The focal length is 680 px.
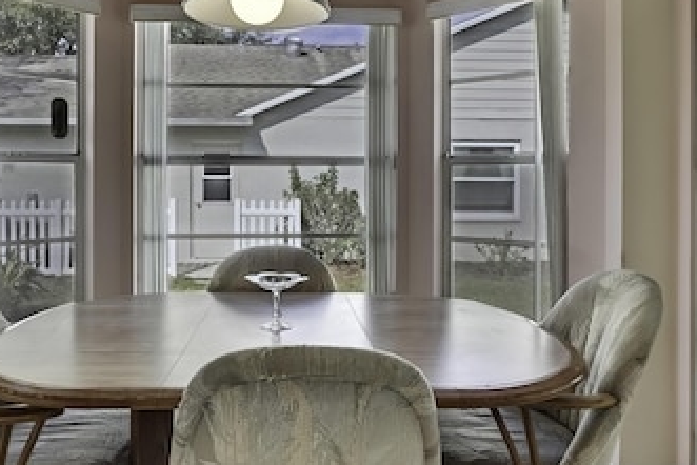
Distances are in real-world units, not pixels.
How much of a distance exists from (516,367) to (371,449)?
573 millimetres

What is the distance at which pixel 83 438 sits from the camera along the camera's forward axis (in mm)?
2011

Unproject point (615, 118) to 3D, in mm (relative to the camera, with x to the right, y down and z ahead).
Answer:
(1159, -503, 3020)

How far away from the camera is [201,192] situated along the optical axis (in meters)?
3.76

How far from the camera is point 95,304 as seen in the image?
2.56 m

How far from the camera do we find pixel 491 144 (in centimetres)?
358

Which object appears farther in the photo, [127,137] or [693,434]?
[127,137]

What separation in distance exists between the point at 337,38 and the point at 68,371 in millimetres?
2618

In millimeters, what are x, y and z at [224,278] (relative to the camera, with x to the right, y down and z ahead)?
(-543, 196, 2933)

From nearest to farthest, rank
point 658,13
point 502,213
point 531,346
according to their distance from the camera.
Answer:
point 531,346
point 658,13
point 502,213

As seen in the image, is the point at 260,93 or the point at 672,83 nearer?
the point at 672,83

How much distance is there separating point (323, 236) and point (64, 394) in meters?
2.40

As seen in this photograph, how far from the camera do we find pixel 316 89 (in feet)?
12.5

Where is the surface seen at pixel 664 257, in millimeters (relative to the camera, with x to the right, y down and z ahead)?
(1357, 100, 3053)

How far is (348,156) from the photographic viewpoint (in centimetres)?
383

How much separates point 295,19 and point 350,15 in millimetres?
1476

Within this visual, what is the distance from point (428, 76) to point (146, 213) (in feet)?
5.62

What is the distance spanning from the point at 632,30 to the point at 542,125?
597 millimetres

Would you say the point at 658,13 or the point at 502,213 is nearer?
the point at 658,13

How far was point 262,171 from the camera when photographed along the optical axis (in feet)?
12.5

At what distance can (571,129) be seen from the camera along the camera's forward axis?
3247 millimetres

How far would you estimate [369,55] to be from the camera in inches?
148

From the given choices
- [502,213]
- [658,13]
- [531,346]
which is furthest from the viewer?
[502,213]
